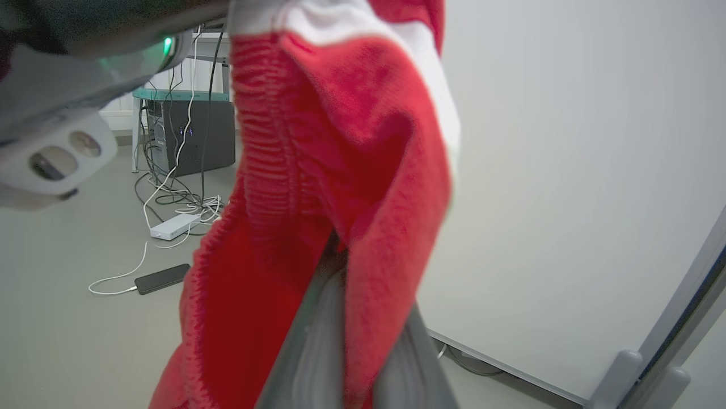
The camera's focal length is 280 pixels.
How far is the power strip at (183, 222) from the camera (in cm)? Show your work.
Physical size: about 20.6 cm
Edge pixels: (154, 237), (200, 215)
Apparent size = sqrt((200 - 154)^2 + (237 - 215)^2) = 51 px
Depth = focal length * physical size / apparent size = 280 * 20.6 / 51 = 113.1 cm
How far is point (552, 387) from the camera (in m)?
0.61
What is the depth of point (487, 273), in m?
0.62
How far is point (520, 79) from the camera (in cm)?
49.8
